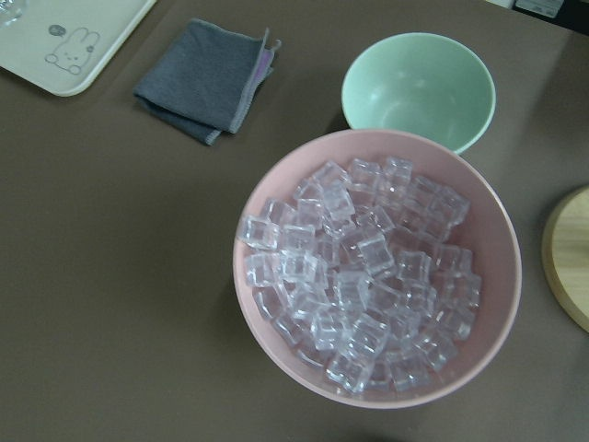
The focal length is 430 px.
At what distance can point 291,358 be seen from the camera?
285 mm

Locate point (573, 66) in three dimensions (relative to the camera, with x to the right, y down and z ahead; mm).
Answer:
(286, -157, 435)

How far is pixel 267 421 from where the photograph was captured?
0.354 meters

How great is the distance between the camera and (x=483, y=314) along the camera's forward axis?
0.947ft

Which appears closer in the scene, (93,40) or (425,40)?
(425,40)

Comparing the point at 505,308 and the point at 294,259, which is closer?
the point at 505,308

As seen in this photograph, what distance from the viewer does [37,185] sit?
453 mm

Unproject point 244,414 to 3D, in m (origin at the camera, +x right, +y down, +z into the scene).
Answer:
(-0.043, 0.164, 0.358)

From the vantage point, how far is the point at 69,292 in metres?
0.410

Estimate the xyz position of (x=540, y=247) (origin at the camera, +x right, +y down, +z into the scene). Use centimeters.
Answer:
(21.8, 2.5, 37.9)

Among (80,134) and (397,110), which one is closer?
(397,110)

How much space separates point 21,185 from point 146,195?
5.65 inches

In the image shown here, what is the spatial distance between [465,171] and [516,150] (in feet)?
0.488

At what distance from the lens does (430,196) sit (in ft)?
1.066

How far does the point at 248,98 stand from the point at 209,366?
270 mm

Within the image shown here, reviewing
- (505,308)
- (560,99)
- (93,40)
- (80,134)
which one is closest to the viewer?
(505,308)

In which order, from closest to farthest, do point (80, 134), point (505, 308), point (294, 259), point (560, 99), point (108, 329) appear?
point (505, 308), point (294, 259), point (108, 329), point (560, 99), point (80, 134)

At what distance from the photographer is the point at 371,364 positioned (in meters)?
0.298

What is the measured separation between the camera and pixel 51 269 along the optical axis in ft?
1.376

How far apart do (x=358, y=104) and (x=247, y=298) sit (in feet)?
0.736

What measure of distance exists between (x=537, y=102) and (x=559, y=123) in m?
0.030

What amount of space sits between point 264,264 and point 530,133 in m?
0.298

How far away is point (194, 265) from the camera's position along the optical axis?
406 mm
